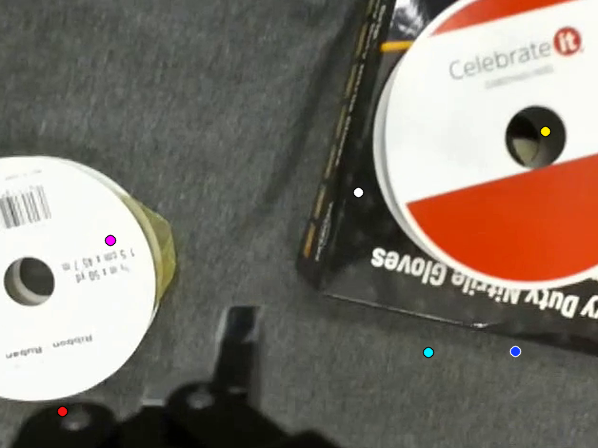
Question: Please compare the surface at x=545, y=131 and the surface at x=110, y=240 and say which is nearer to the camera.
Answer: The surface at x=545, y=131

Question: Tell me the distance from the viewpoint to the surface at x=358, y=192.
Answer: 0.260 m

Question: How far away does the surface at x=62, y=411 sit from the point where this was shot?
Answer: 0.106 m

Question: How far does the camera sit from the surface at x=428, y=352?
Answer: 0.325 m

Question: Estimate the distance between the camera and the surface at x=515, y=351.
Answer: 0.328 m

